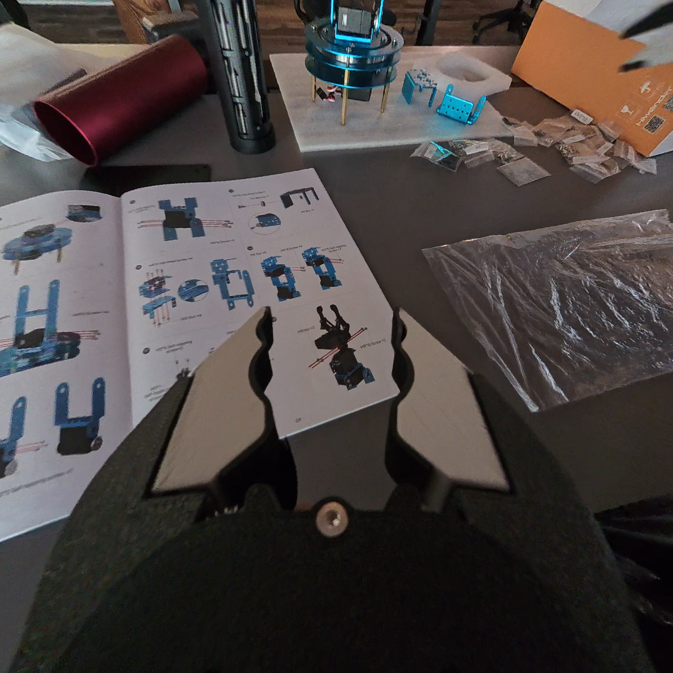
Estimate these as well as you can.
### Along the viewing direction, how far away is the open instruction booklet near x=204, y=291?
9.5 inches.

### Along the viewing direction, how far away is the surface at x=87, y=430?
7.1 inches.

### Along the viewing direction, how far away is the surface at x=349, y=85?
13.4 inches.

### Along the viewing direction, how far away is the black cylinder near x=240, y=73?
11.1 inches.

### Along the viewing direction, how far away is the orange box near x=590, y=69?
16.2 inches.

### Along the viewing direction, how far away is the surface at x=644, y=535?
10.1 inches.

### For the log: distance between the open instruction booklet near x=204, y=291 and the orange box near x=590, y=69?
24.4 inches.

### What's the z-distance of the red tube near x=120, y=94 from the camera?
11.9 inches.

